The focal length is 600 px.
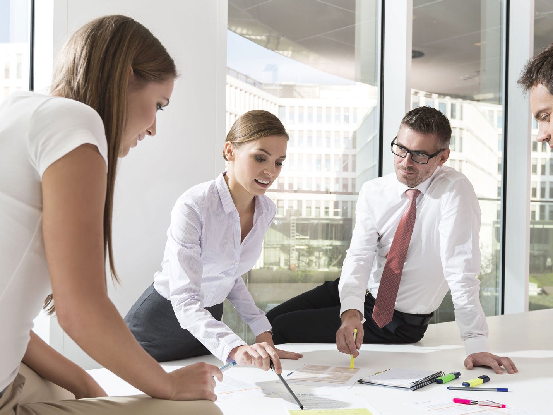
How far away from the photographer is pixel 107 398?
1229mm

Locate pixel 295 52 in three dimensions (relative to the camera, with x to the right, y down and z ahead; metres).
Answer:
(0.12, -0.97, 3.84)

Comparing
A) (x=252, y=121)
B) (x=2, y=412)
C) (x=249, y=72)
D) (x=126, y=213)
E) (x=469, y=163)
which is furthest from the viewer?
(x=469, y=163)

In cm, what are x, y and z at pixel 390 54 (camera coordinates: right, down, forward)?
(80, -107, 423)

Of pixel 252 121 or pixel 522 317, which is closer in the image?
pixel 252 121

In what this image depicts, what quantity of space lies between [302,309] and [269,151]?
1224 millimetres

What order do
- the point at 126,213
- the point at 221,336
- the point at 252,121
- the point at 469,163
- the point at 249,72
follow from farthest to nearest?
1. the point at 469,163
2. the point at 249,72
3. the point at 126,213
4. the point at 252,121
5. the point at 221,336

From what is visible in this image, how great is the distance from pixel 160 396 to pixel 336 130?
9.85 ft

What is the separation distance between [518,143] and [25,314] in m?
4.56

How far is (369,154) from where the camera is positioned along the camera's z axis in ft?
13.8

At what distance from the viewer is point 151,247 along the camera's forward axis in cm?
309

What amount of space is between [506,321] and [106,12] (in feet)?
9.63

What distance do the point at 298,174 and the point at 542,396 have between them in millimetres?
2229

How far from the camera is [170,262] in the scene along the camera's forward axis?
2400 millimetres

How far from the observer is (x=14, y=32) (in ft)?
9.62

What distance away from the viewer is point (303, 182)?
389cm

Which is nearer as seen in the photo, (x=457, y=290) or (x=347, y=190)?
(x=457, y=290)

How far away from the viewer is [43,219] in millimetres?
1039

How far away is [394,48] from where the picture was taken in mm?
4193

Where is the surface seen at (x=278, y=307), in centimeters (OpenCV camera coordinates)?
(1, 58, 344)

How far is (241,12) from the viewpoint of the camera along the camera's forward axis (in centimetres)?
362

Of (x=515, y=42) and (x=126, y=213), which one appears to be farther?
(x=515, y=42)

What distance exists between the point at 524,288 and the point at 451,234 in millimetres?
2431
